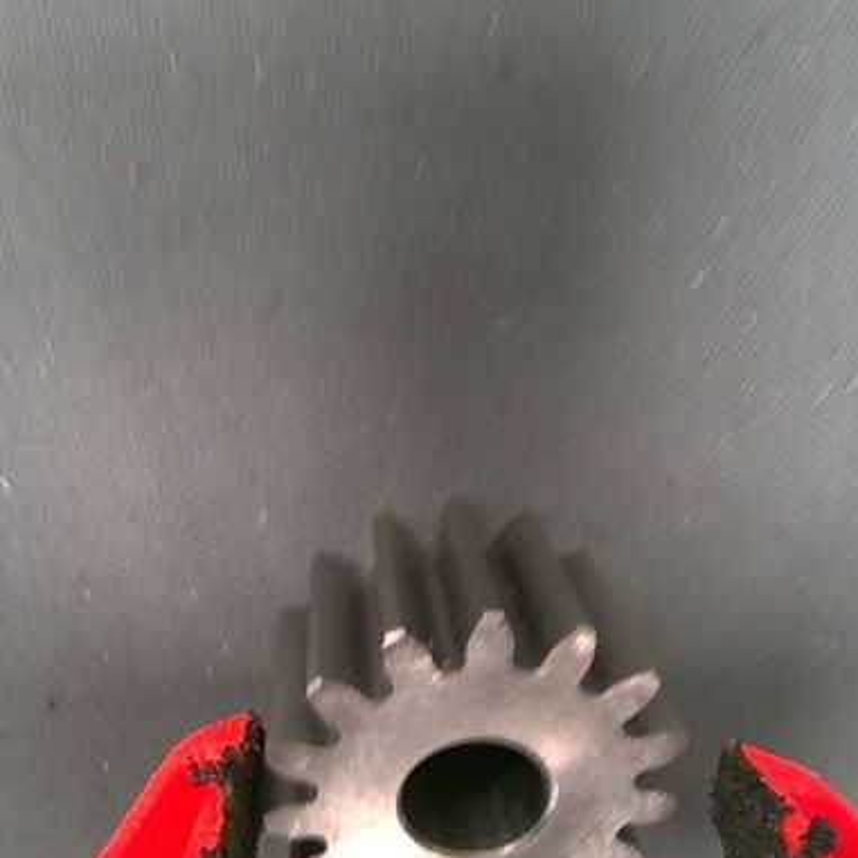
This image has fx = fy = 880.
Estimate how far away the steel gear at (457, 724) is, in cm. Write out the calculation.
Physical span ≈ 4.0 cm
Edges: (272, 705), (682, 749)
Span in pixels = √((682 − 272)² + (749 − 705)²) = 412 px
Depth = focal length × physical span ÷ span in pixels = 880 × 4.0 ÷ 412 = 8.5 cm
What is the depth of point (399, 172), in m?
0.082
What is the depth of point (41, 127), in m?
0.077
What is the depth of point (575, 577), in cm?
10.0
